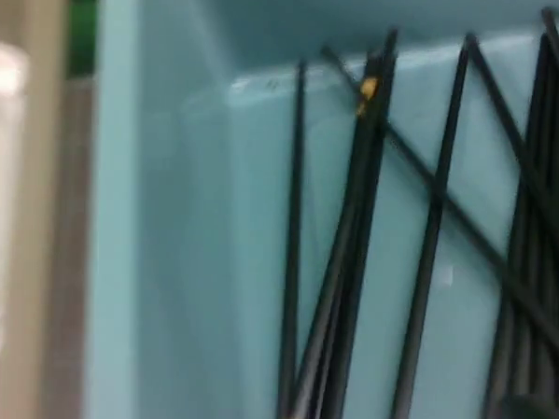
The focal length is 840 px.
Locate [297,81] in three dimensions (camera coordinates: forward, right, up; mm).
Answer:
(387, 8, 58)

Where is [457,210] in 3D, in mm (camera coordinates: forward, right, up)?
(334, 70, 0)

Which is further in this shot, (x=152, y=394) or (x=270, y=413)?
(x=270, y=413)

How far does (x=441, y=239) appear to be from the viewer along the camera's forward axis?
0.336 metres

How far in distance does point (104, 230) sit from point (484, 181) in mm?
167

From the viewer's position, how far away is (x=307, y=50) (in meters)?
0.390

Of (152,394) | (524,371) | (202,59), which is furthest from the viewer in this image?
(202,59)

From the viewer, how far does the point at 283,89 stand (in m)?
0.389

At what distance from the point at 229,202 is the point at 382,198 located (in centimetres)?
6.3

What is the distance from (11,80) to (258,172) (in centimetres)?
11.8

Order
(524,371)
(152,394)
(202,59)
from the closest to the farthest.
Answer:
1. (152,394)
2. (524,371)
3. (202,59)

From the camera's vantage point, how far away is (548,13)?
38.0cm

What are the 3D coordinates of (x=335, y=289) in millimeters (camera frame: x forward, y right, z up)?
(327, 22, -31)

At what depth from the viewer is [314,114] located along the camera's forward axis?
0.379m

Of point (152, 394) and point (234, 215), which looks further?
point (234, 215)

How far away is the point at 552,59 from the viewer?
372 millimetres

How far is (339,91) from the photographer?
0.383 m

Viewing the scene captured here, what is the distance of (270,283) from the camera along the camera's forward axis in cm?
33.8

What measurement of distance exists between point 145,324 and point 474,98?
19.5cm

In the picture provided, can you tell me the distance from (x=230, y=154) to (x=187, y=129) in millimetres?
54

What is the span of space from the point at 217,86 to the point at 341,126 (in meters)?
0.059

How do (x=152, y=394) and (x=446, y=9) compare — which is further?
(x=446, y=9)

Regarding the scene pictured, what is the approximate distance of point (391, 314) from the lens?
0.323 m
